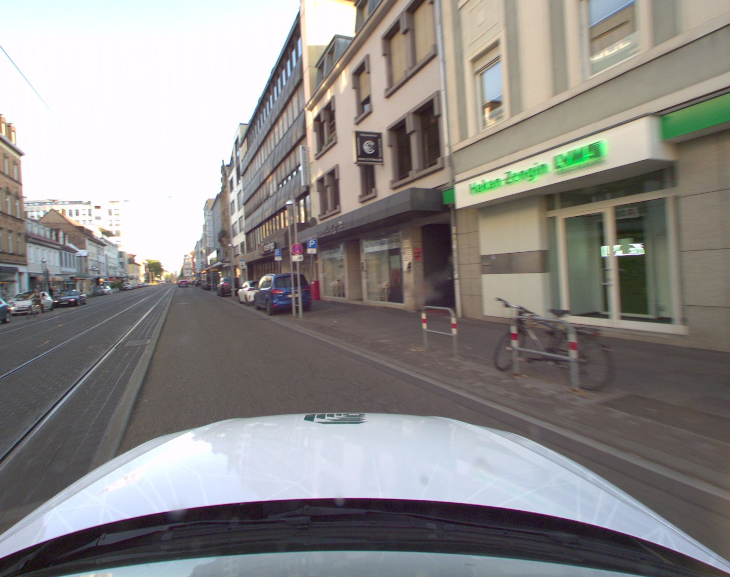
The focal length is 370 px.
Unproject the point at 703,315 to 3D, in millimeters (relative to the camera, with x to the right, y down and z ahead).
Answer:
(5262, 397, 6440)

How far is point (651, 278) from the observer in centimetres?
874

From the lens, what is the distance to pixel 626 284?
9.11m

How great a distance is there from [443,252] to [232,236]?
44824 mm

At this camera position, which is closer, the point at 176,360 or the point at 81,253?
the point at 176,360

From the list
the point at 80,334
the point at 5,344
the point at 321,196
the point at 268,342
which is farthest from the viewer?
the point at 321,196

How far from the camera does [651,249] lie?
28.4 feet

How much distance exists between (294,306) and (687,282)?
441 inches

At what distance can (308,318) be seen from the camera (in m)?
13.0

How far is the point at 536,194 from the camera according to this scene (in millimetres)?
8837

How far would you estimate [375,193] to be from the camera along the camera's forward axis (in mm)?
15046

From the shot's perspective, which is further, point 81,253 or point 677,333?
point 81,253

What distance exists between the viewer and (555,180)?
763cm

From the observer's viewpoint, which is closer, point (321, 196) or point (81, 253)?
point (321, 196)

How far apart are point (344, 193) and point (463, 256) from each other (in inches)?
339

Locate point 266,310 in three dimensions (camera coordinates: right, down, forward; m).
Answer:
(-4.69, 1.00, 17.11)

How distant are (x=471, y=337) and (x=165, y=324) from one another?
381 inches

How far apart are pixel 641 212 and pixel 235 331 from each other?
1042 cm

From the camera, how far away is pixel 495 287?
1012 cm

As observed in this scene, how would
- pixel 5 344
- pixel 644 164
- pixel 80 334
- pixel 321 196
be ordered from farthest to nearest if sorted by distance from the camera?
pixel 321 196, pixel 80 334, pixel 5 344, pixel 644 164

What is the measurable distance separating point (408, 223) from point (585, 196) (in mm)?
5268

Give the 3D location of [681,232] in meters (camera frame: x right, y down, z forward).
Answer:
(5.09, -0.91, 6.56)

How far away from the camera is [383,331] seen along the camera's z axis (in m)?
9.53
